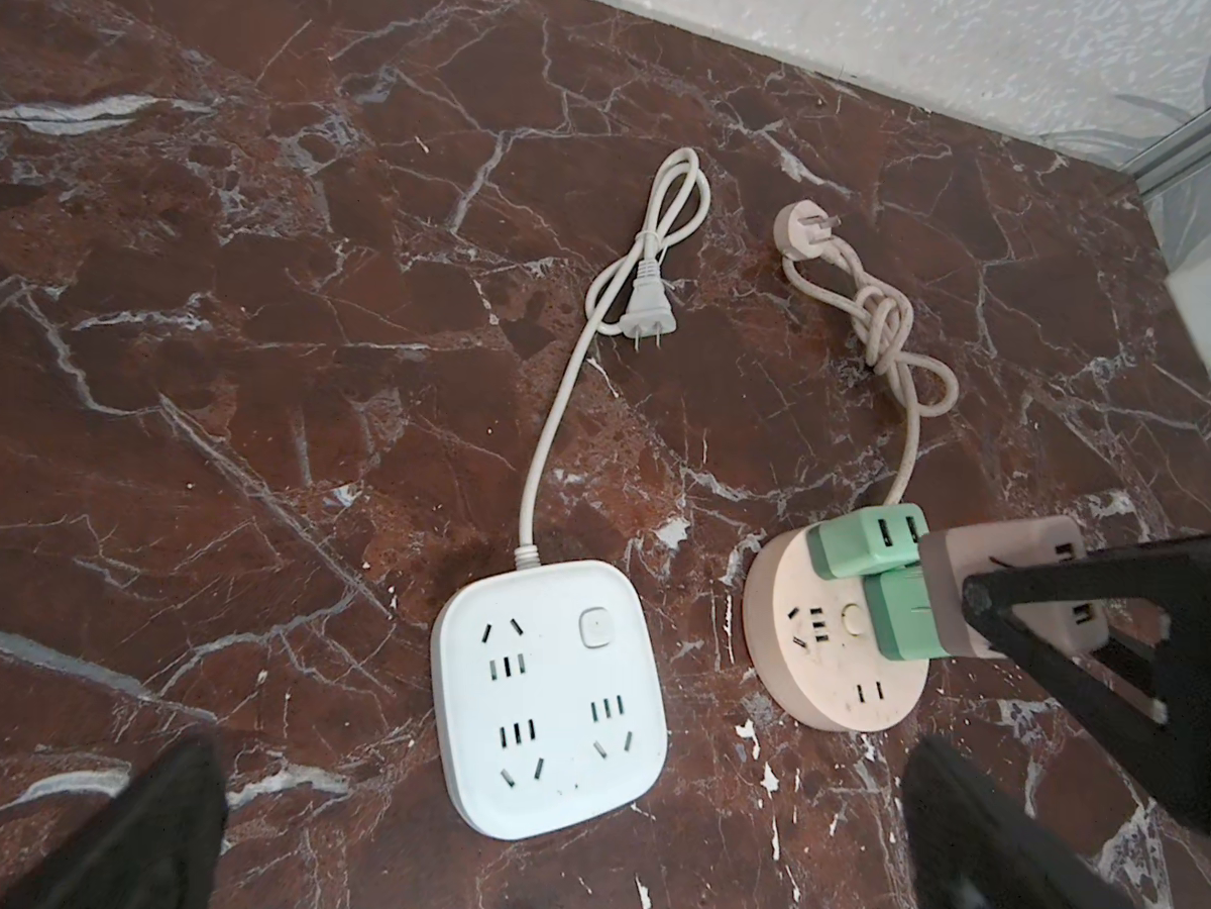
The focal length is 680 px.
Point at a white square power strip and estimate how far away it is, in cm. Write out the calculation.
Position in the image: (552, 728)
Edges: (438, 720), (657, 677)
Span in the image = √((657 - 438)² + (720 - 677)²) = 223 px
Physical span ≈ 10.0 cm
Depth = focal length × physical span / span in the image = 680 × 10.0 / 223 = 30.5 cm
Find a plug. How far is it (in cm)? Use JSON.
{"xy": [801, 231], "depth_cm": 45.6}
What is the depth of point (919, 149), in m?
0.581
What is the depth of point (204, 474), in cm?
30.6
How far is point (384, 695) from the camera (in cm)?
30.0
